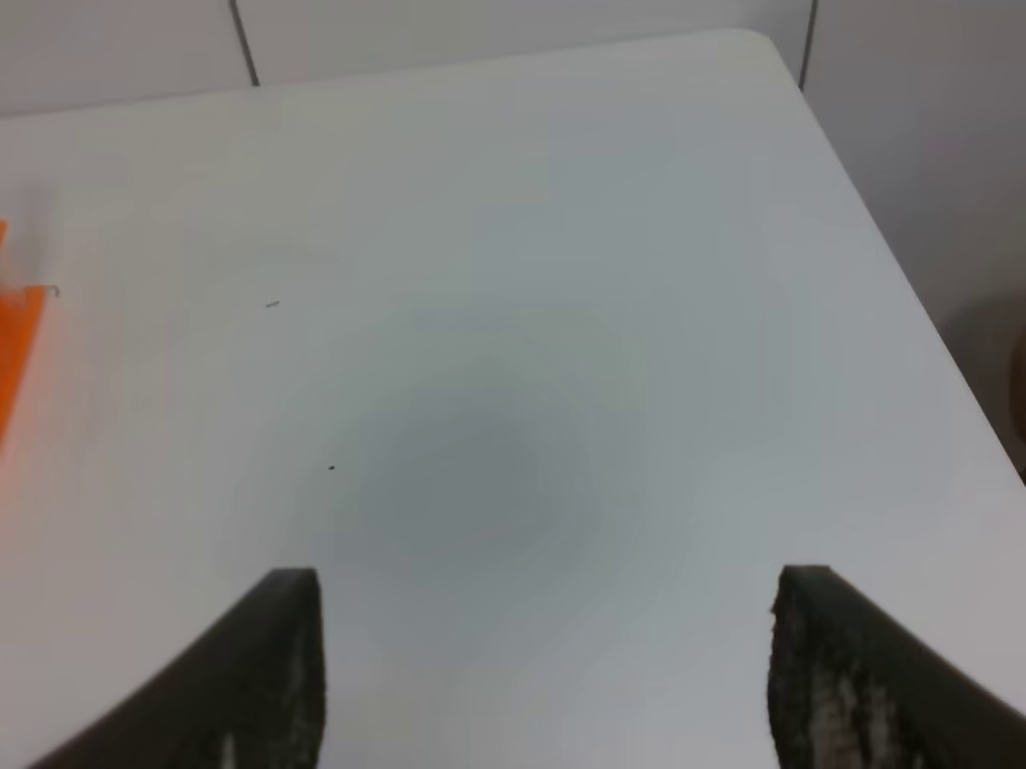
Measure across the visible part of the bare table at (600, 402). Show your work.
True span ≈ 46.5 cm
Endpoints: (31, 402), (973, 402)
Apparent span = 973 − 31 = 942 px
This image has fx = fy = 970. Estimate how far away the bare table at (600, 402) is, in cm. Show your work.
Depth = focal length × true span / apparent span = 970 × 46.5 / 942 = 47.9 cm
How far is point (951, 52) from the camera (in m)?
0.73
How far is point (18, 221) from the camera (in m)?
0.60
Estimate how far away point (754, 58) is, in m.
0.68
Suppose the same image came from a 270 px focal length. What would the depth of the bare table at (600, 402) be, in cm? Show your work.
Depth = focal length × true span / apparent span = 270 × 46.5 / 942 = 13.3 cm
